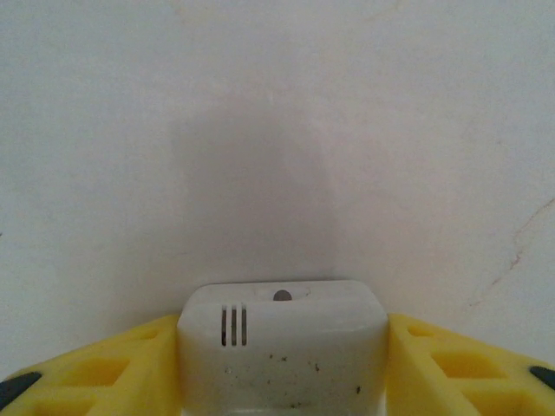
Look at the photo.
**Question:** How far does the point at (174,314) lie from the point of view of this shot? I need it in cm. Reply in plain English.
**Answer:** Measured from the camera, the point at (174,314) is 9.3 cm away.

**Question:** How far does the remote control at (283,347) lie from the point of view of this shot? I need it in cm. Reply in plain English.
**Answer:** Measured from the camera, the remote control at (283,347) is 7.5 cm away.

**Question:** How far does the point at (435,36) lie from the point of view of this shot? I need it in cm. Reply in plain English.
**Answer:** Measured from the camera, the point at (435,36) is 9.1 cm away.

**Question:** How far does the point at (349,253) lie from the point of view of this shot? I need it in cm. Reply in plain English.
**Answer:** Measured from the camera, the point at (349,253) is 9.7 cm away.

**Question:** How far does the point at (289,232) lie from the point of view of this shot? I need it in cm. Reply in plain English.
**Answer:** Measured from the camera, the point at (289,232) is 9.4 cm away.

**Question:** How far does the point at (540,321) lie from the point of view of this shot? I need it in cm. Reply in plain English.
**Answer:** Measured from the camera, the point at (540,321) is 11.1 cm away.

